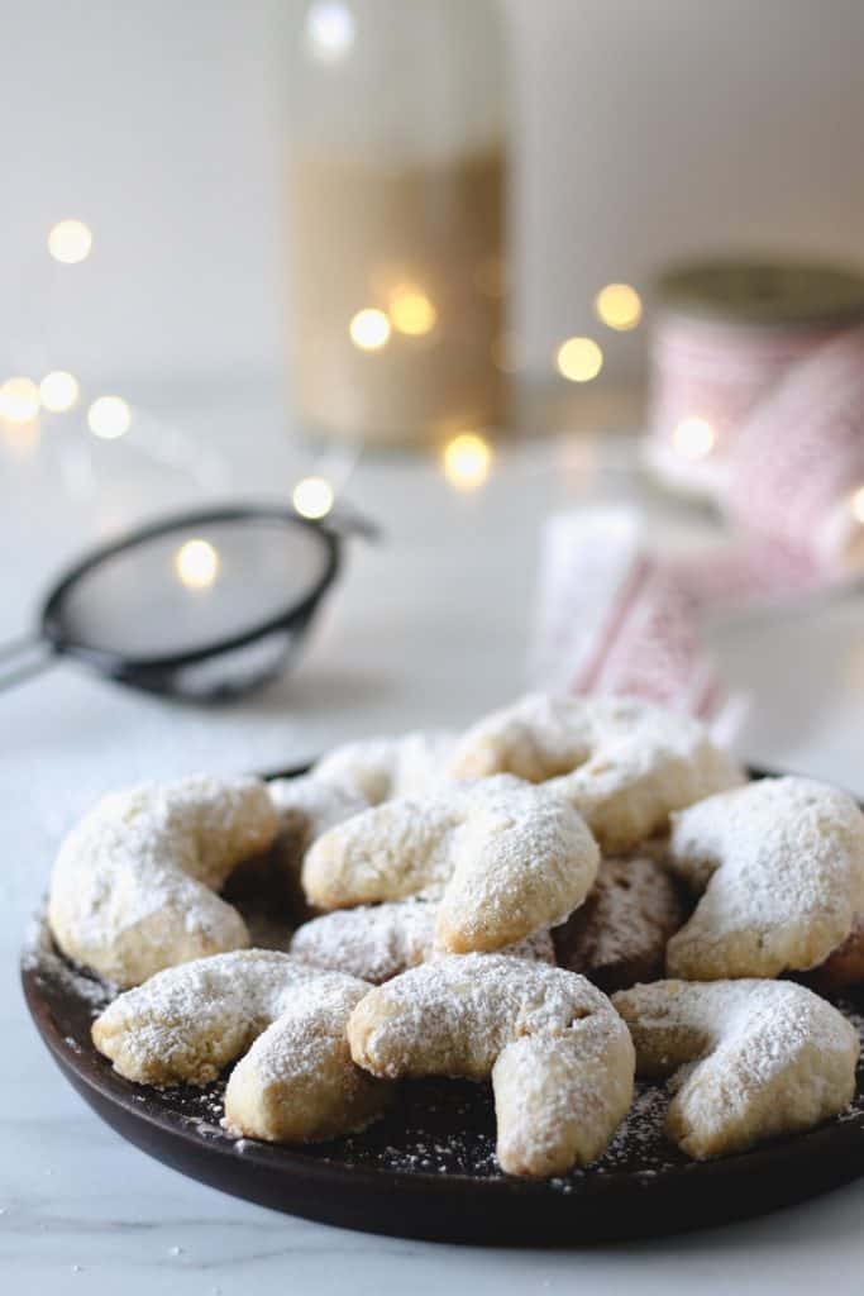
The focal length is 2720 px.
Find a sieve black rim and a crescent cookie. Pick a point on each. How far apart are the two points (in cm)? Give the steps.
Sieve black rim: pixel (213, 648), depth ≈ 73.5 cm
Crescent cookie: pixel (600, 758), depth ≈ 58.5 cm
Difference across the image ≈ 9.8 cm
Depth difference = 73.5 - 58.5 = 15.0 cm
Distance = sqrt(difference across the image^2 + depth difference^2) = sqrt(9.8^2 + 15.0^2) = 17.9 cm
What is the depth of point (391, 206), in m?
0.889
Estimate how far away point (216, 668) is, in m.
0.748
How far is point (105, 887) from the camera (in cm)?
56.3
